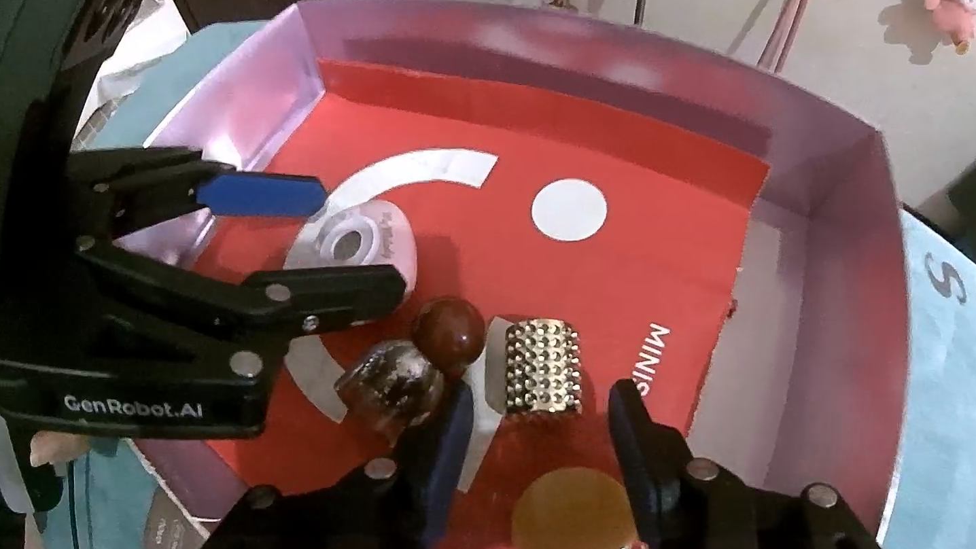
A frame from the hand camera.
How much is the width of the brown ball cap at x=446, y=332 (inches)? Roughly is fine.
Probably around 1 in.
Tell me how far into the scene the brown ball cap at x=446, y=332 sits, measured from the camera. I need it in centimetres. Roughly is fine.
14 cm from the camera.
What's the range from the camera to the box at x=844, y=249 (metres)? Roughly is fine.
The depth is 0.13 m.
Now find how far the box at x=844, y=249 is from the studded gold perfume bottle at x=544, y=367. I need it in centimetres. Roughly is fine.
About 12 cm apart.
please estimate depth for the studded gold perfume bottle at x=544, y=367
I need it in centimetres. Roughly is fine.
Its depth is about 13 cm.
